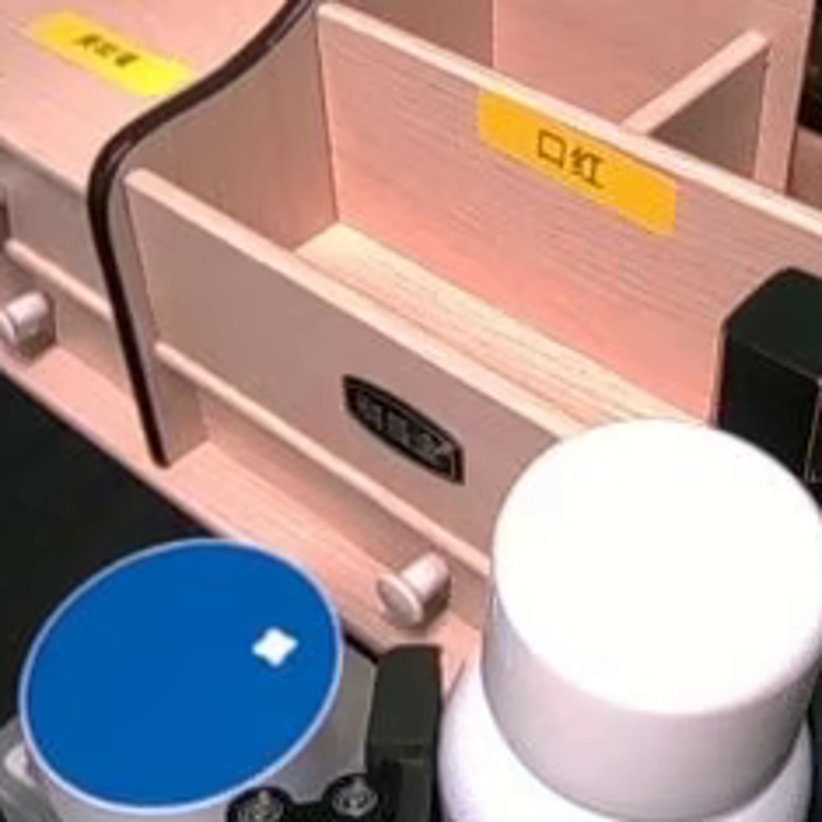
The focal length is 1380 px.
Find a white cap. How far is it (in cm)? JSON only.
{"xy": [669, 578], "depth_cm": 13.0}
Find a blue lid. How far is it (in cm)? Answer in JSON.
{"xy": [180, 680], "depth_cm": 22.8}
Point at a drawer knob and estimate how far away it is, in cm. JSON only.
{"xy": [411, 592], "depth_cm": 27.8}
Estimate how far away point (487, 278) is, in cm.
31.2
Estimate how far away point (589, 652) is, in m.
0.123
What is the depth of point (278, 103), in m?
0.306
